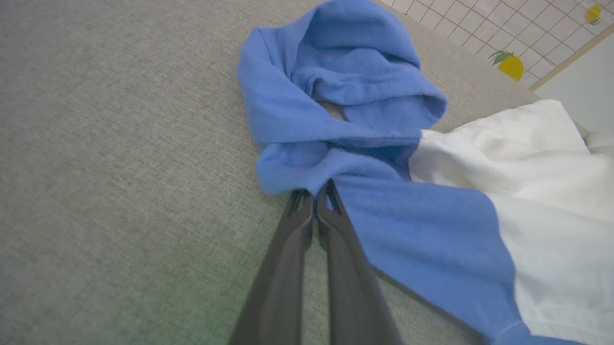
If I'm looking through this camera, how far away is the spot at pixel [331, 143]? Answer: 0.135 metres
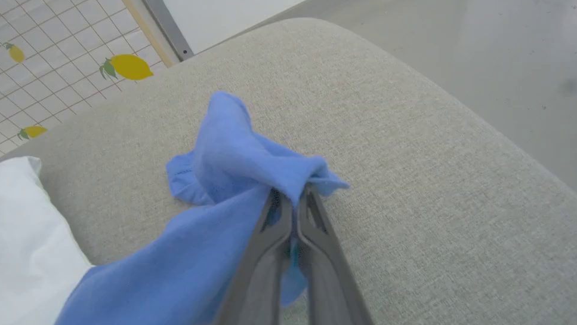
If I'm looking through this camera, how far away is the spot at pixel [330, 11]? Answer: 1.090 metres
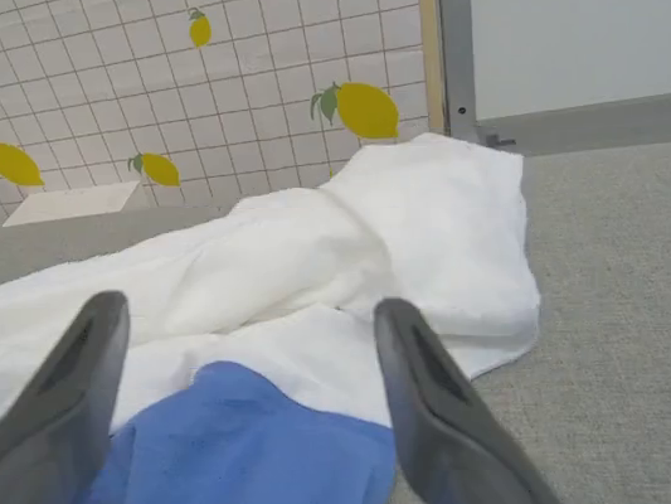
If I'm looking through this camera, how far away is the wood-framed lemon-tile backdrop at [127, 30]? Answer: 0.820 metres
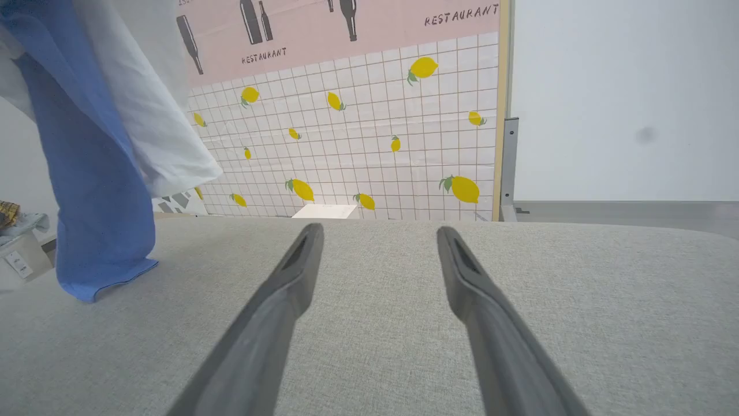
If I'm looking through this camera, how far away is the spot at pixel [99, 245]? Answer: 0.353 metres
